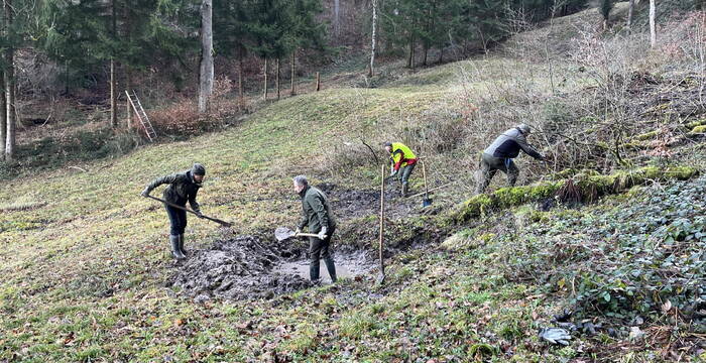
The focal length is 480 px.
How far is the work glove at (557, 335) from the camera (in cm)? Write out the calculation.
Edges: (539, 333), (571, 337)
True size: about 31.8 cm
Size in pixels = sqrt((571 - 539)^2 + (337 - 333)^2) = 32 px
Distance from the camera = focal length * true size / size in pixels = 480 * 31.8 / 32 = 477.0 cm
